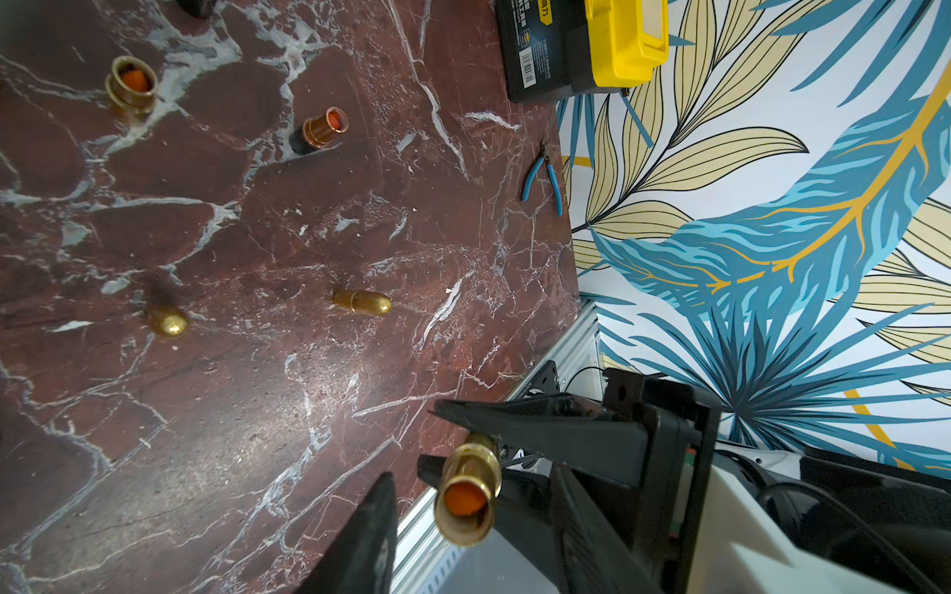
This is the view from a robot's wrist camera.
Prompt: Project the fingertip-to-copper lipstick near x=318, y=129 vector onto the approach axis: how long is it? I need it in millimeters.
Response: It's 206 mm.

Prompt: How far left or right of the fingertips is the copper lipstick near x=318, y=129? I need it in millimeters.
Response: About 114 mm to the left, I think.

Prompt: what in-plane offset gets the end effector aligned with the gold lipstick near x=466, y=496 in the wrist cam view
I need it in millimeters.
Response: You'd go 2 mm to the left and 6 mm down.

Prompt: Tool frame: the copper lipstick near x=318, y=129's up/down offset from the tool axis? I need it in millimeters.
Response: A correction of 80 mm up.

